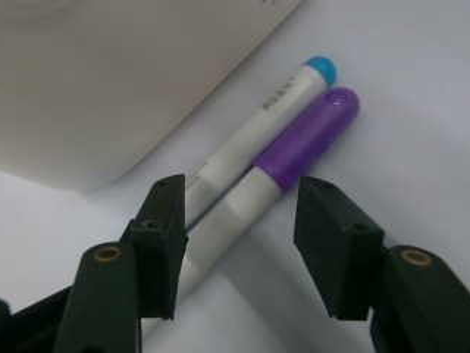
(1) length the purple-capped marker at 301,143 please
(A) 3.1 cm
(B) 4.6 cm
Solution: (B)
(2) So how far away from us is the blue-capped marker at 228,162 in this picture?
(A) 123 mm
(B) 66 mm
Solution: (A)
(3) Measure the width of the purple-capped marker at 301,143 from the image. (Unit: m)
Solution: 0.015 m
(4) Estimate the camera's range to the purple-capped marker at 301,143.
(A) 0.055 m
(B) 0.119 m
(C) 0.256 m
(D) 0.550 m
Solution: (B)
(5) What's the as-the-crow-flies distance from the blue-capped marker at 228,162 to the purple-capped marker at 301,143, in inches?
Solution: 1.1 in
